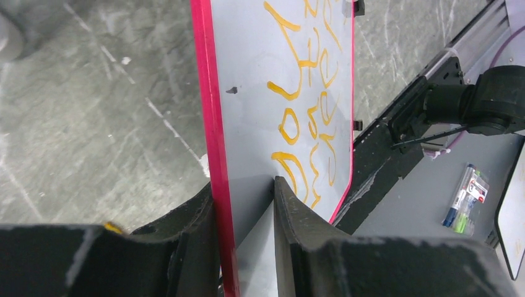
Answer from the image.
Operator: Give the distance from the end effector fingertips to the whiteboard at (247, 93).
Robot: approx. 5.4 centimetres
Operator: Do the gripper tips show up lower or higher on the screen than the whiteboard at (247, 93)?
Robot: lower
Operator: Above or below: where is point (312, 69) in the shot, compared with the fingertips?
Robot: above
